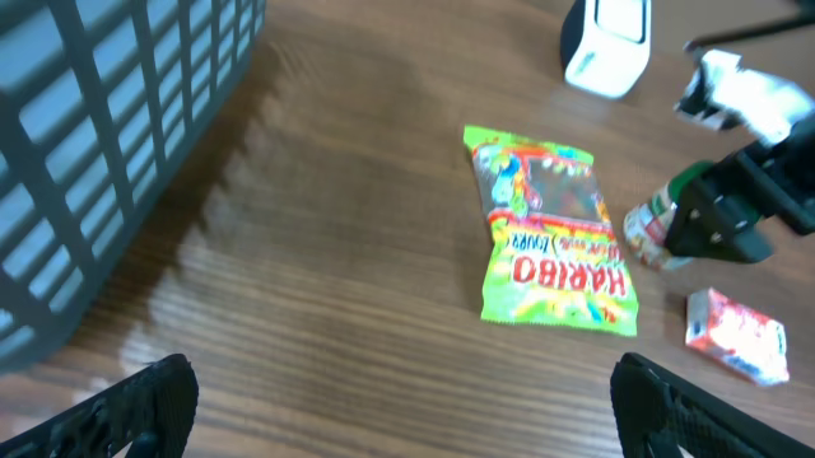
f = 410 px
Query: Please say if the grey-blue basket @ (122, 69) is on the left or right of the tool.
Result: left
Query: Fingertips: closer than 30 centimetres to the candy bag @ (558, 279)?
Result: yes
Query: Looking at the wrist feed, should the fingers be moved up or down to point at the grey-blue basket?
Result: up
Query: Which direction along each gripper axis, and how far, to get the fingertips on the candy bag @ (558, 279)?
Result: right by 11.5 centimetres, down by 10.2 centimetres and forward by 19.8 centimetres
